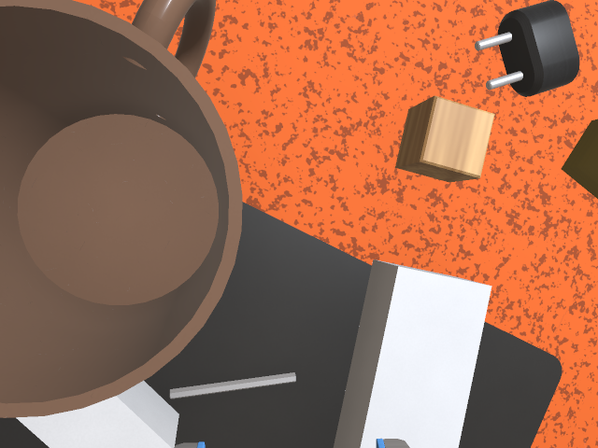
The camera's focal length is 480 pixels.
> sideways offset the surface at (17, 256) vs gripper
Approximately 4.1 inches to the left.
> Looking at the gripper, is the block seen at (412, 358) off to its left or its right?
Right, that's it.
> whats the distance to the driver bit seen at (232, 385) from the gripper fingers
I estimate 3.9 inches.
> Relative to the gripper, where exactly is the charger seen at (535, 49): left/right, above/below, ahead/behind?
Move the gripper 4.4 inches to the right, 4.0 inches up and 5.1 inches forward.
